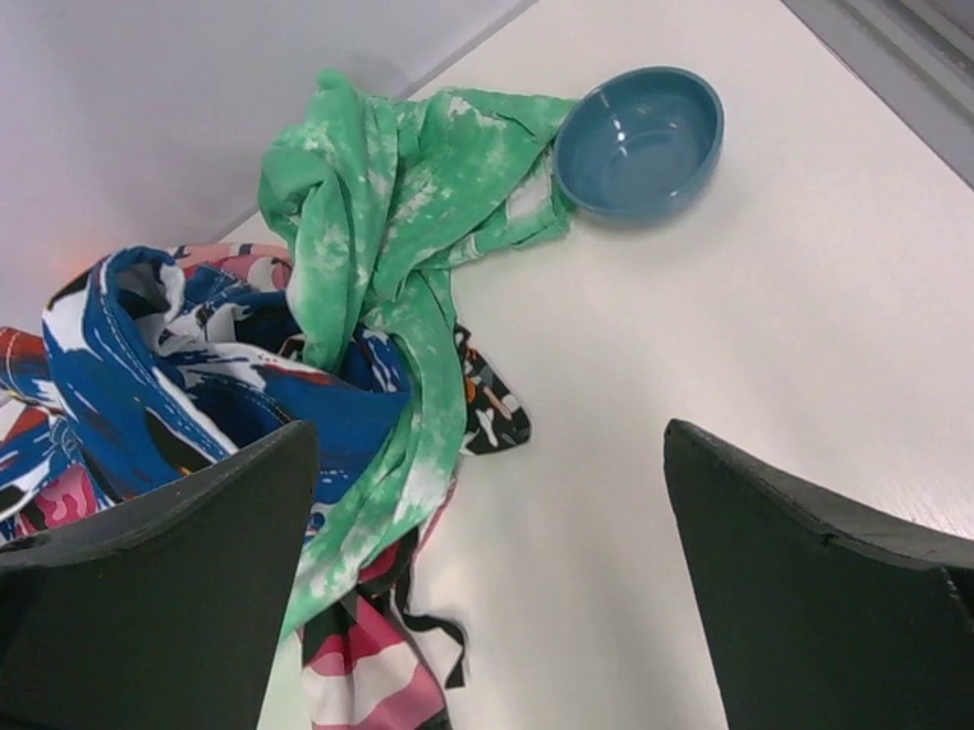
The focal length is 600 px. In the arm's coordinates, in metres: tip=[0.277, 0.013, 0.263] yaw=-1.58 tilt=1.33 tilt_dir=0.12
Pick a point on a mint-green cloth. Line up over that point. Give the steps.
Mint-green cloth: pixel (381, 198)
Going straight down, the gripper lands at: (691, 541)
Error right in the image ≈ -0.193 m
Error up in the image ≈ 0.272 m
Image right, in the arm's axes = (cos(yaw), sin(yaw)) = (cos(-1.58), sin(-1.58)) = (-0.009, -1.000)
Image up, in the arm's axes = (-sin(yaw), cos(yaw)) = (1.000, -0.009)
Move = error right * image right + error up * image up = -0.193 * (-0.009, -1.000) + 0.272 * (1.000, -0.009) = (0.274, 0.191) m
Target = tip + move = (0.277, 0.013) + (0.274, 0.191) = (0.551, 0.204) m
Distance to move = sqrt(0.274^2 + 0.191^2) = 0.334 m
Already lined up (within 0.02 m)? 0.334 >= 0.02, so no
